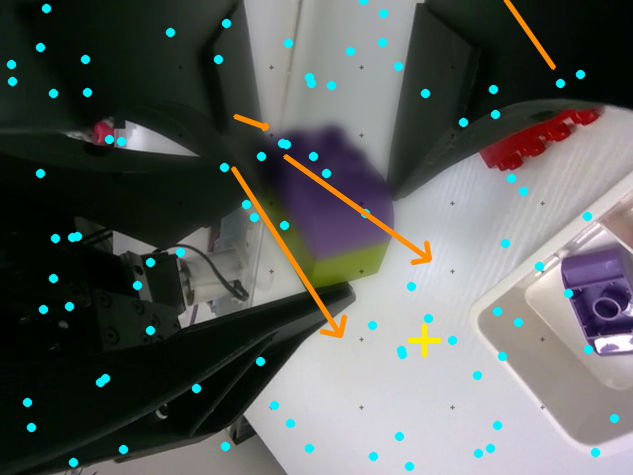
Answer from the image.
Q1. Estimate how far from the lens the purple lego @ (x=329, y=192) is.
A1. Roughly 12.9 cm

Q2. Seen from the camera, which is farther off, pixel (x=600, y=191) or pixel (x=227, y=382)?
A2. Pixel (x=600, y=191)

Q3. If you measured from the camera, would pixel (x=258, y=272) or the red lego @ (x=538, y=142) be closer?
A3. The red lego @ (x=538, y=142)

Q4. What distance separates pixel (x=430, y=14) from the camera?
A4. Roughly 10.1 cm

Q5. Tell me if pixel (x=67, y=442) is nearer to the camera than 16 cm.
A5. Yes

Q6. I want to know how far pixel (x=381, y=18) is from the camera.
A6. Roughly 32.6 cm

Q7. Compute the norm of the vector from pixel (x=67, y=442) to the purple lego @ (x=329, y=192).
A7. Roughly 9.6 cm

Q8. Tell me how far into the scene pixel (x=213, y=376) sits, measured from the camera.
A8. Roughly 14.2 cm

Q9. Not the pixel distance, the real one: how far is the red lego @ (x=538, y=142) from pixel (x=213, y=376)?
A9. Roughly 22.9 cm

